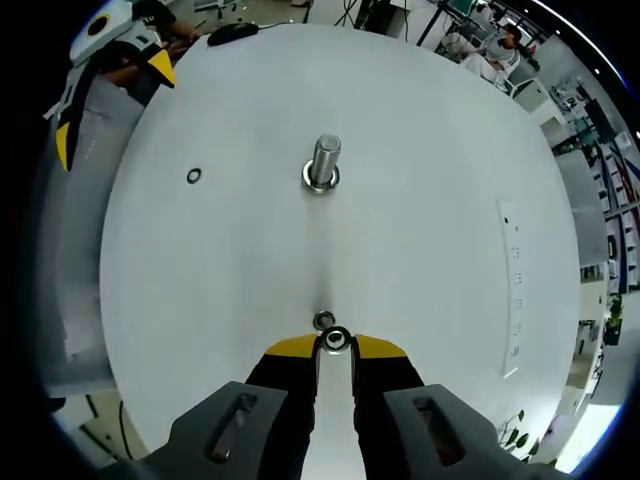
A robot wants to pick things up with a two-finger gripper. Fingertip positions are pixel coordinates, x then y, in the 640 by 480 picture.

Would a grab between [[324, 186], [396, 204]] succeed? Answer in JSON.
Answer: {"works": false, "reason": "slips"}

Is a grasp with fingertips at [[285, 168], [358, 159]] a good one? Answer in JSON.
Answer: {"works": true}

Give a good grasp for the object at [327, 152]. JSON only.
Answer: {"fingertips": [[300, 160], [345, 170]]}

